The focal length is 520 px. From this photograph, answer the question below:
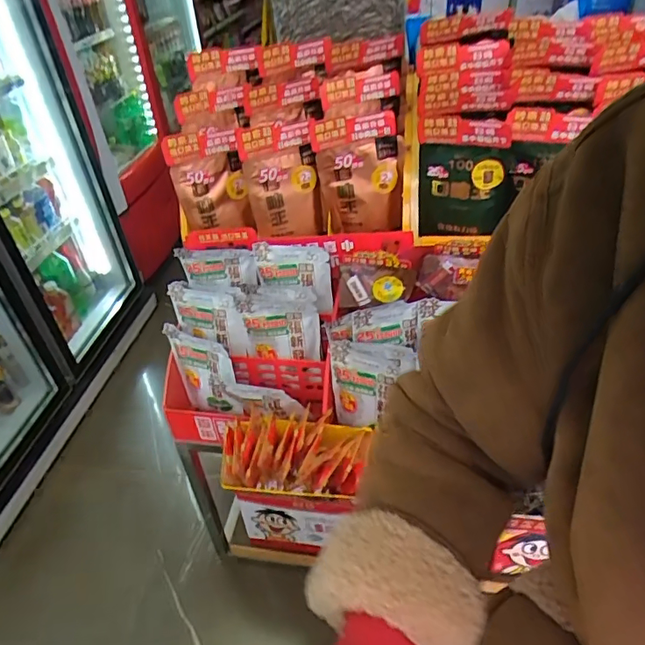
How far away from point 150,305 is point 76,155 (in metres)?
0.629

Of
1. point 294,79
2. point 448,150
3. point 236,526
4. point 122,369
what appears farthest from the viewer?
point 122,369

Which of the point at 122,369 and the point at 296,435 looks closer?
the point at 296,435

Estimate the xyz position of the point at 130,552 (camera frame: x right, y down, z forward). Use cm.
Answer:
(-54.8, 65.6, 147.2)

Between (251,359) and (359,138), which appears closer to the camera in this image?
(359,138)

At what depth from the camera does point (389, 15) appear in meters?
0.936

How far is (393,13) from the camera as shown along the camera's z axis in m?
0.936

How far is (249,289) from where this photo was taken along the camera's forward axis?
3.318 feet

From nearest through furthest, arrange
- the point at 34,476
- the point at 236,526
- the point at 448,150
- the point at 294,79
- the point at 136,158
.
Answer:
1. the point at 448,150
2. the point at 294,79
3. the point at 236,526
4. the point at 34,476
5. the point at 136,158

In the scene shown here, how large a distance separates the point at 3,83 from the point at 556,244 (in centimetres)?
188.6

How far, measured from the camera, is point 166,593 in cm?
125.7

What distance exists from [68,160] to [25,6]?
45.7cm

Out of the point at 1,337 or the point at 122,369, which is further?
the point at 122,369

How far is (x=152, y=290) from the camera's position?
85.74 inches

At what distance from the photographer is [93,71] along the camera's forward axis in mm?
2077

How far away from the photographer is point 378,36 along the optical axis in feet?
3.108

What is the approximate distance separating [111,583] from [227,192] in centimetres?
111.4

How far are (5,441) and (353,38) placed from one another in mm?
1446

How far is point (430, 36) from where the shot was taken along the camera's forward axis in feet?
2.809

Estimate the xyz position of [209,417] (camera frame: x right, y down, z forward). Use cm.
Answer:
(-22.6, 19.0, 102.9)

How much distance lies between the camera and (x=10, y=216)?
5.241ft

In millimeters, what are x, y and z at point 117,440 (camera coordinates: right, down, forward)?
(-655, 377, 1653)

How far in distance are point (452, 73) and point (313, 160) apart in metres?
0.294
